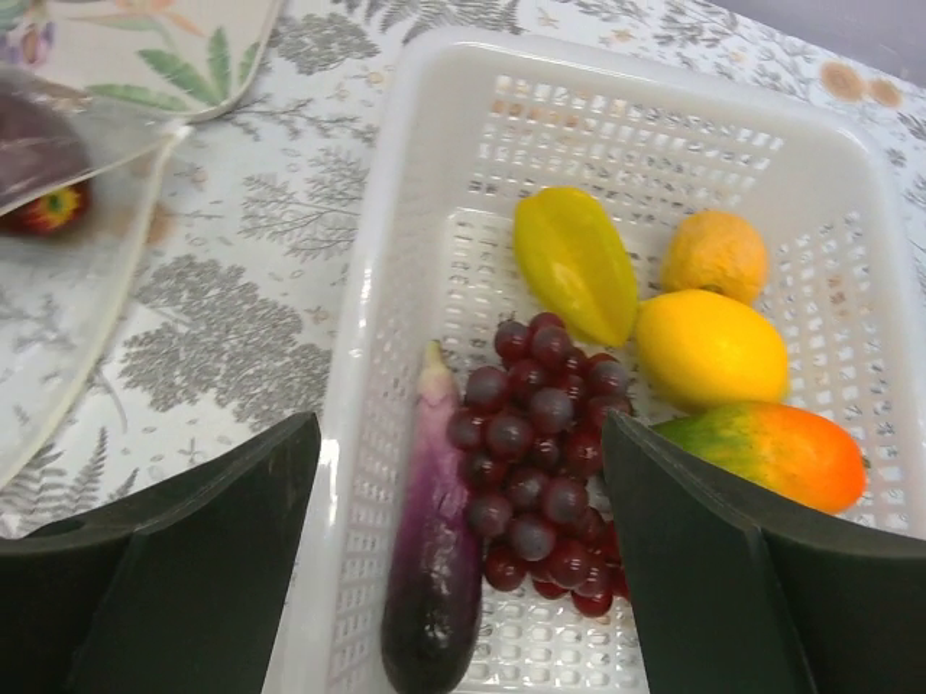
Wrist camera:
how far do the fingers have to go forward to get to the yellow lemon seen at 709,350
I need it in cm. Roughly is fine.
Approx. 10 cm.
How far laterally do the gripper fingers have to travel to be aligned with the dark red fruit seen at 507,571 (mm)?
21 mm right.
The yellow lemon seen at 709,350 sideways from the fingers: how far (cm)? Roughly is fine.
13 cm right.
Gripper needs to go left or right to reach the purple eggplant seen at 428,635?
Left.
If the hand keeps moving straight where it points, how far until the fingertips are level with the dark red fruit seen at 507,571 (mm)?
Approx. 8 mm.
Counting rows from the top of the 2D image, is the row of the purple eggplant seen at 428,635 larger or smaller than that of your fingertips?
Larger.
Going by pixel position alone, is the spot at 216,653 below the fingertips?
Yes.
